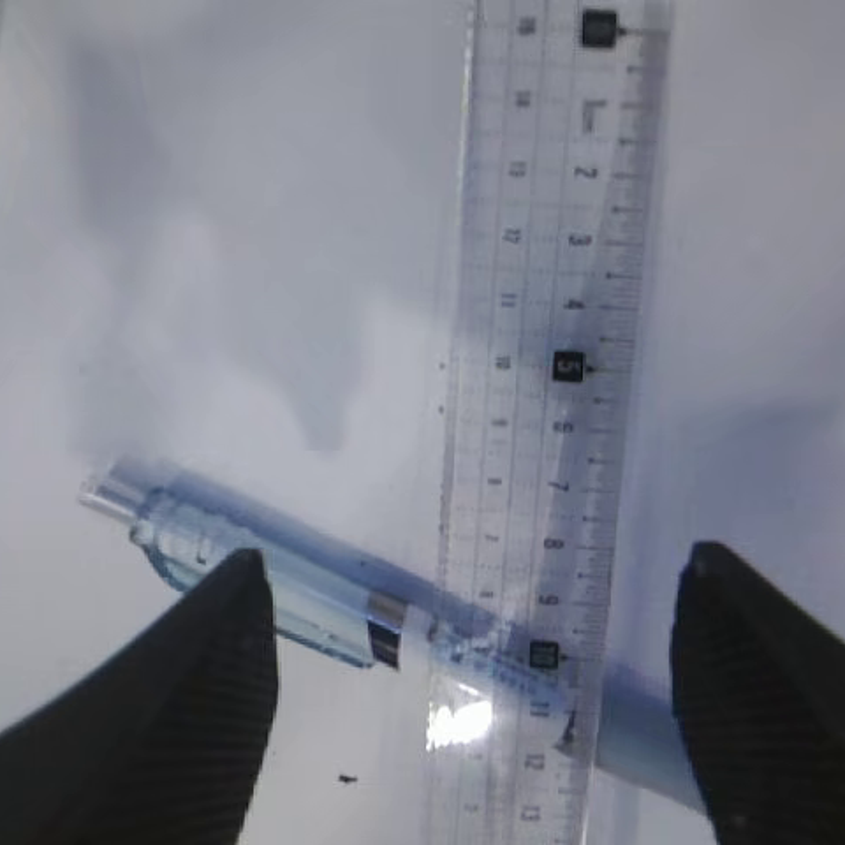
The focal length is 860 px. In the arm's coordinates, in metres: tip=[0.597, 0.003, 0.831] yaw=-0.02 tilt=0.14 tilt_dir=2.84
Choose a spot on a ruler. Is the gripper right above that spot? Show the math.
Ruler: at (565, 78)
Spot straight below the gripper: (487, 475)
Offset right in the picture ≈ 0.010 m
Offset up in the picture ≈ 0.063 m
Picture right, in the arm's axes = (cos(yaw), sin(yaw)) = (cos(-0.02), sin(-0.02)) = (1.000, -0.020)
Picture up, in the arm's axes = (-sin(yaw), cos(yaw)) = (0.020, 1.000)
Move = offset right × picture right + offset up × picture up = 0.010 × (1.000, -0.020) + 0.063 × (0.020, 1.000) = (0.011, 0.063) m
Target = tip + move = (0.597, 0.003) + (0.011, 0.063) = (0.608, 0.066) m
Distance to move = √(0.011² + 0.063²) = 0.064 m
Lined up (within 0.02 m)? 0.064 ≥ 0.02, so no
